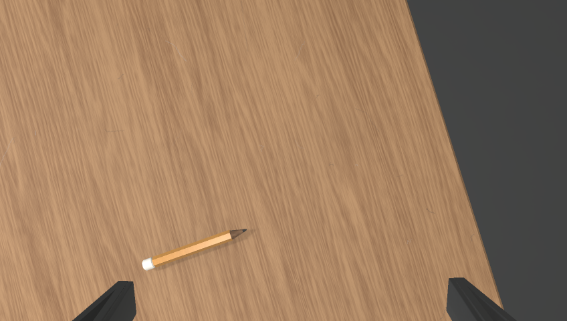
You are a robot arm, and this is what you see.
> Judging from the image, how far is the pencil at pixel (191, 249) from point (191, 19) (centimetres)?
Around 19.5 cm.
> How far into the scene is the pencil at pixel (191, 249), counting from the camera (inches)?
Around 16.0 in.
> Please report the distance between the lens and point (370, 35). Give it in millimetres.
Around 411 mm.
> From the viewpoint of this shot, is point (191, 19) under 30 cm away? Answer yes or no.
No.
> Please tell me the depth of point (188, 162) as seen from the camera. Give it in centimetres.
Around 41.7 cm.
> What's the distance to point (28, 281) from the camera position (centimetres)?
Around 42.3 cm.
